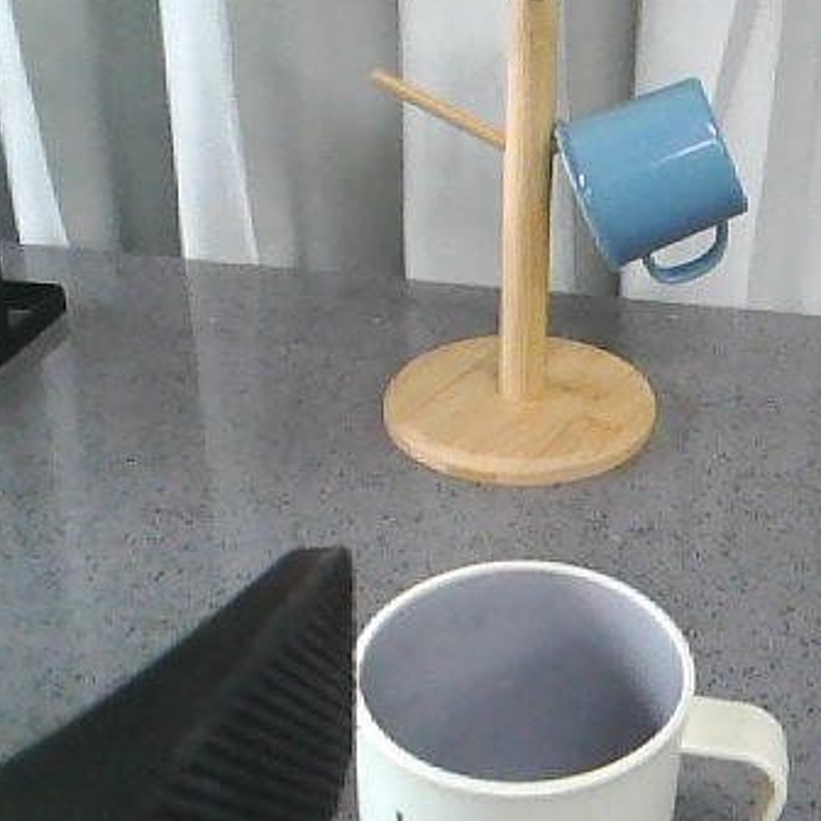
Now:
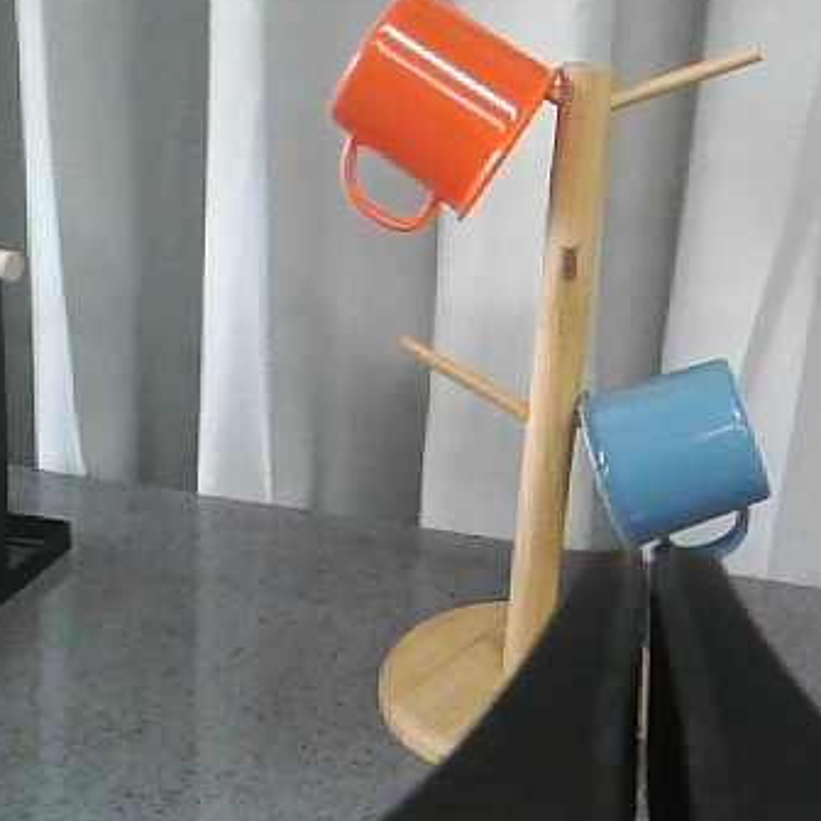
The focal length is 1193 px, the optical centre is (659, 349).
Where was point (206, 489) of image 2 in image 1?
[191, 254]
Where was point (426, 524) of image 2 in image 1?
[412, 276]
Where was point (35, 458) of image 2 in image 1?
[17, 232]
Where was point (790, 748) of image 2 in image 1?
on the gripper
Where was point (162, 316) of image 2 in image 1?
[125, 83]
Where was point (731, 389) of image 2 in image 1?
[705, 107]
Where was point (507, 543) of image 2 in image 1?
[492, 286]
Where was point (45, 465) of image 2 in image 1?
[27, 239]
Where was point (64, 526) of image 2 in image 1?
[57, 289]
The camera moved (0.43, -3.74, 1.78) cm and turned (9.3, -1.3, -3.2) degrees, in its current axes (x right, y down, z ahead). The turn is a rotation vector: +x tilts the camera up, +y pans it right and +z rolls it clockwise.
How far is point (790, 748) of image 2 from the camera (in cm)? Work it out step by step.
In image 1: it moves with the camera, so can't triangulate
Depth by eye ~ 7.8 cm
